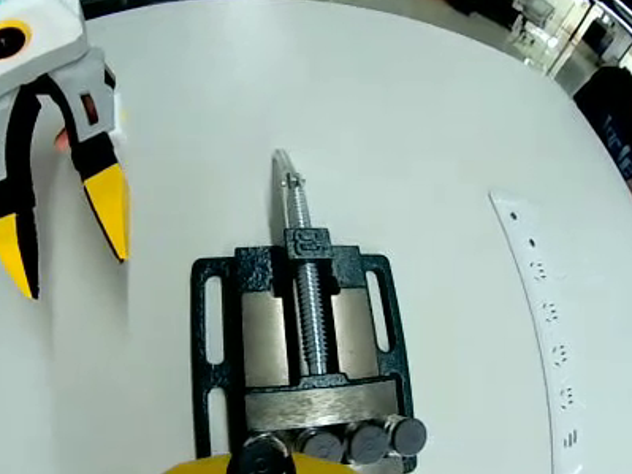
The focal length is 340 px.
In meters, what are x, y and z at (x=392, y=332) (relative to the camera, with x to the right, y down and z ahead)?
(0.052, 0.062, 0.215)

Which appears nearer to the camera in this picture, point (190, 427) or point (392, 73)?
point (190, 427)

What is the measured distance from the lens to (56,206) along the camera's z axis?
0.699ft

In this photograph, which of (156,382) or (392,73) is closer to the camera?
(156,382)

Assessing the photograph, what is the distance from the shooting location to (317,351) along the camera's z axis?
16.7 centimetres

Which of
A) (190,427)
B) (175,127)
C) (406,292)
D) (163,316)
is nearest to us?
(190,427)

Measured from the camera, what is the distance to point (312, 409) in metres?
0.146

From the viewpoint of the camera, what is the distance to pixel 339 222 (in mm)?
255

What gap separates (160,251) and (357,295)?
0.135 metres

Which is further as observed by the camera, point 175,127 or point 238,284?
point 175,127

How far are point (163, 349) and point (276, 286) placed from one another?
81 millimetres

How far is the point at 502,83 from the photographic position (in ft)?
1.659

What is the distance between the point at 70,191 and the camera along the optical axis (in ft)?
0.730

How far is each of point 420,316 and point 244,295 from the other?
12.8cm

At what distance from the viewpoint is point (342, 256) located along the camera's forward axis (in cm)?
21.5

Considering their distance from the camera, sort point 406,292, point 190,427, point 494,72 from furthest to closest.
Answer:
1. point 494,72
2. point 406,292
3. point 190,427

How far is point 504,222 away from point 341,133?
183 mm

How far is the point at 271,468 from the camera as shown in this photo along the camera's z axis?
0.340 feet

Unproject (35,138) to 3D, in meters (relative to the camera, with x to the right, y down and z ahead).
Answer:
(-0.275, -0.120, 0.245)

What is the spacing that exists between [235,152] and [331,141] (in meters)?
0.087

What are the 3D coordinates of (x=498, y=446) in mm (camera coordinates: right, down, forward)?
(151, 149, 195)

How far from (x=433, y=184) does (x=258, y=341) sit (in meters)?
0.220

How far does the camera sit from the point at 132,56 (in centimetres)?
33.2
